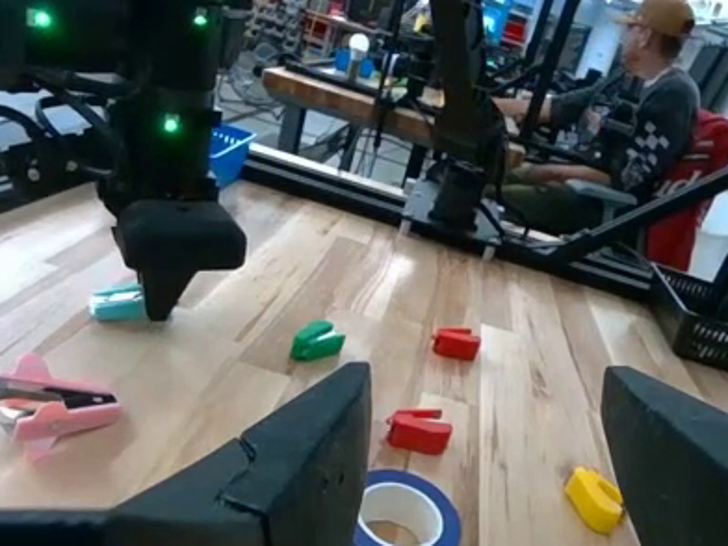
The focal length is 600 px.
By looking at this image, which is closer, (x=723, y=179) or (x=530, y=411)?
(x=530, y=411)

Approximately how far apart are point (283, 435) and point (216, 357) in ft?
1.22

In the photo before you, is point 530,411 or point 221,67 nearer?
point 221,67

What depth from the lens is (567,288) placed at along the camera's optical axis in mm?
748

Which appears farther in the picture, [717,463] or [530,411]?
[530,411]

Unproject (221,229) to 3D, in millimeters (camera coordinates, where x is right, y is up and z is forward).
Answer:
(-79, 24, 356)

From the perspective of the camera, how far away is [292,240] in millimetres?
674

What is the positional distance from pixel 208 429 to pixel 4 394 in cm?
10.3

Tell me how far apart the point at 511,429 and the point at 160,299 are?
266mm

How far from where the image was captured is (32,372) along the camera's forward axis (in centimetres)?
34.7

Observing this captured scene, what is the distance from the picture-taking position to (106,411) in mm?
338

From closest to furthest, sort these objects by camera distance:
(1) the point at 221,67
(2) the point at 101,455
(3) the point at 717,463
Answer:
1. (3) the point at 717,463
2. (2) the point at 101,455
3. (1) the point at 221,67

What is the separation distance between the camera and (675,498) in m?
0.08

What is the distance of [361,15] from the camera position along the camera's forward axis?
271.0 centimetres

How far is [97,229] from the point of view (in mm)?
576

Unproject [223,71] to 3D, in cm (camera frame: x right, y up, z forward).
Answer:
(-8.2, 12.0, 37.6)

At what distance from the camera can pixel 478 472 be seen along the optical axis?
377 mm

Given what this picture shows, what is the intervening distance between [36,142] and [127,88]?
61mm

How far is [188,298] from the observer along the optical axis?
1.642 ft

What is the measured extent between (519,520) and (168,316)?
10.91 inches

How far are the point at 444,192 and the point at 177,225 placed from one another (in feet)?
1.55

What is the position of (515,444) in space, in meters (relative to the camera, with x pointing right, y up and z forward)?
(0.108, -0.122, 0.414)

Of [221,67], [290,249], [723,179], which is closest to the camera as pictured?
[221,67]
